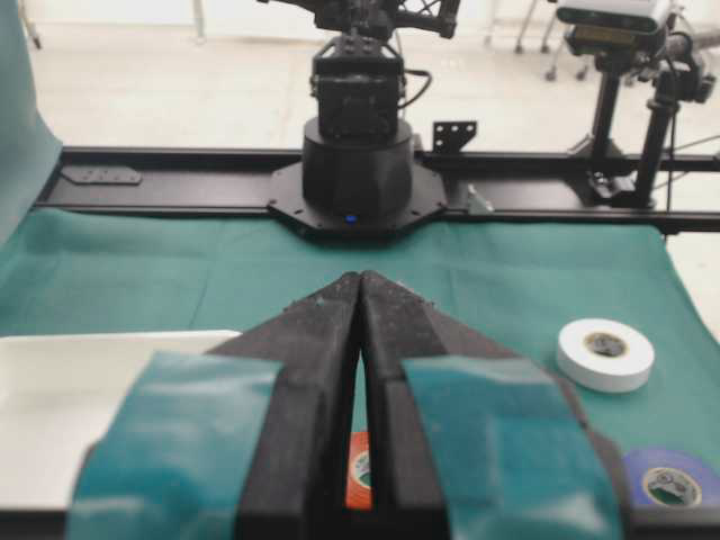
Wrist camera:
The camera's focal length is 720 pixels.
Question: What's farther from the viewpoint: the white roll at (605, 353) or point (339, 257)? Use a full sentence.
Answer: Of the white roll at (605, 353) and point (339, 257), the one sitting further away is point (339, 257).

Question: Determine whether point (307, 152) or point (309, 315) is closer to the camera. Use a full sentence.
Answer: Between point (307, 152) and point (309, 315), the one that comes first in depth is point (309, 315).

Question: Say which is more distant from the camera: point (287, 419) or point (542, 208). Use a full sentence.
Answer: Of point (287, 419) and point (542, 208), the more remote from the camera is point (542, 208).

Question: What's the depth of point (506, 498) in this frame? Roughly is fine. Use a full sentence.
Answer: The distance from the camera to point (506, 498) is 79 millimeters.

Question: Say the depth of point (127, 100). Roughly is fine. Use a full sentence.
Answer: The estimated depth of point (127, 100) from the camera is 3639 millimeters.

